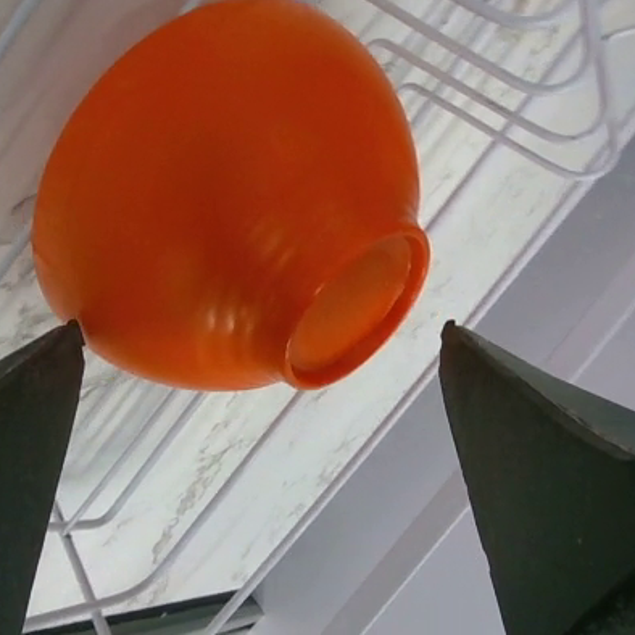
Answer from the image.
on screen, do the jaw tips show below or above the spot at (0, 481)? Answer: Above
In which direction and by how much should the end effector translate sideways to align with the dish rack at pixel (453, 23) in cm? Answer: Right 7.8 centimetres
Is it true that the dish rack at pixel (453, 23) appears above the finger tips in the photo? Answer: Yes
